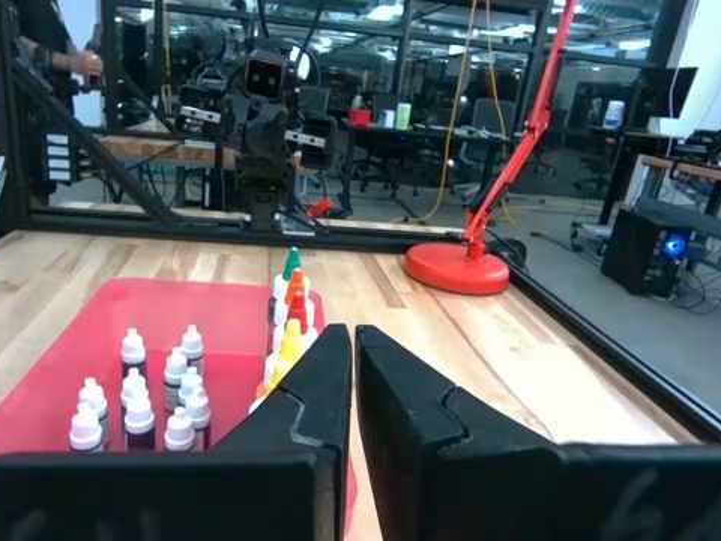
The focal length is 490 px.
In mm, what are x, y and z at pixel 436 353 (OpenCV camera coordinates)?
(76, 85, 505)

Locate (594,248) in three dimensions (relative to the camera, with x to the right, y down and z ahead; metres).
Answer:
(1.831, -0.172, 4.026)

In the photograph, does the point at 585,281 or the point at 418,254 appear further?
the point at 585,281

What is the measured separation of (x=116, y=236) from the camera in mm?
719

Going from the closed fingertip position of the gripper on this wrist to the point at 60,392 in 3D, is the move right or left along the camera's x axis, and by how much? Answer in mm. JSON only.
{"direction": "left", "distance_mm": 202}

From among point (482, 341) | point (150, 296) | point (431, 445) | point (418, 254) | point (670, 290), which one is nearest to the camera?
point (431, 445)

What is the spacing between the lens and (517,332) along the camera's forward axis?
578 millimetres

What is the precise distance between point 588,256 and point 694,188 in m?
0.862

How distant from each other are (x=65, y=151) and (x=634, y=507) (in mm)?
990

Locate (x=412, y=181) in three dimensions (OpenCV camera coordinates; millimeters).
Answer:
(420, -741, 4121)

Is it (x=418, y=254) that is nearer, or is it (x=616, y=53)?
(x=418, y=254)

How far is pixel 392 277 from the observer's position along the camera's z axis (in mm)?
699

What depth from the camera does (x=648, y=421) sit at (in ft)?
1.446

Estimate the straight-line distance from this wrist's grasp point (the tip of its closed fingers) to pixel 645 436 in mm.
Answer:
403

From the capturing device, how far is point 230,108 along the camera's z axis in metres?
0.547

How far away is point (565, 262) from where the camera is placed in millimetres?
3649

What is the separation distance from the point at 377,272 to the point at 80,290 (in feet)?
1.275

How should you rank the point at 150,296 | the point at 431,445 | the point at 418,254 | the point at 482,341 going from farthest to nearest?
the point at 418,254, the point at 482,341, the point at 150,296, the point at 431,445

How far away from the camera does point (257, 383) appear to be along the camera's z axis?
0.400 metres

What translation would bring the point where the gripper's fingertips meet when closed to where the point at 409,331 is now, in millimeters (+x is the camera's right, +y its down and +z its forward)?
(52, 48, 435)

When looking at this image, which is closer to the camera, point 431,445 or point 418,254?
point 431,445

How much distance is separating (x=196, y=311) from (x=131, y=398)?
147 millimetres

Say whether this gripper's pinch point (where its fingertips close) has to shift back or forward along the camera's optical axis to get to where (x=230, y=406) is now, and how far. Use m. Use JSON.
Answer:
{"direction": "forward", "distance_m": 0.257}

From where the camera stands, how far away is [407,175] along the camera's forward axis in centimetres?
411.0

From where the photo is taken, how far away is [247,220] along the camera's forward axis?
2.580 feet

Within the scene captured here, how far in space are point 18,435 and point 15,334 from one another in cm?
21.3

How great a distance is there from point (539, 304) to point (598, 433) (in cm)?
27.5
